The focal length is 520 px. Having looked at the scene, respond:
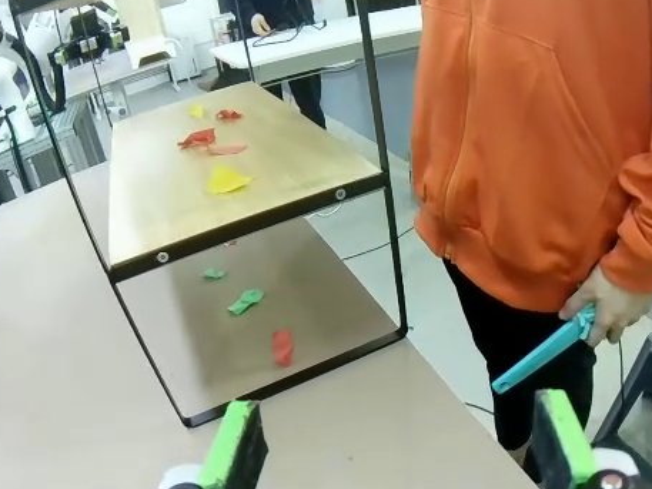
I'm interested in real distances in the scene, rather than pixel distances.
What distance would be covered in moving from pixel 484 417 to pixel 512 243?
878mm

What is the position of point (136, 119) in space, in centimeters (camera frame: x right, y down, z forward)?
(-25.2, -16.5, 63.6)

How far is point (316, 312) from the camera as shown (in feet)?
1.628

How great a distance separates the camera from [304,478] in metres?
0.341

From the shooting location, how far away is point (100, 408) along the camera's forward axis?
435 millimetres

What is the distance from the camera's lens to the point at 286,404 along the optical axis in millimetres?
404

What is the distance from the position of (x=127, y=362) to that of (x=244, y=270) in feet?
0.568

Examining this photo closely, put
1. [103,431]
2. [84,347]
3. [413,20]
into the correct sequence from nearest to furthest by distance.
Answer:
[103,431] → [84,347] → [413,20]

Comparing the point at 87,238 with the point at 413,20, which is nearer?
the point at 87,238

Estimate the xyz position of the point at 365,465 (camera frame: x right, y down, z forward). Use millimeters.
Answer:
(27, 157, 341)

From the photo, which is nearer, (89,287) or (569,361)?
(89,287)

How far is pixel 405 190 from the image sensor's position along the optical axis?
8.425ft

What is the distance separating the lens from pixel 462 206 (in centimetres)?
62.1

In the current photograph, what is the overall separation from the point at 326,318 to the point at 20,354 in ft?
1.206

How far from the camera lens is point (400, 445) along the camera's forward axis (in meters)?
0.349

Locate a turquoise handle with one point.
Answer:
(545,352)

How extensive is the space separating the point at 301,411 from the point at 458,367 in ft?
3.868

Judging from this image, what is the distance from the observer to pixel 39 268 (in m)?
0.692
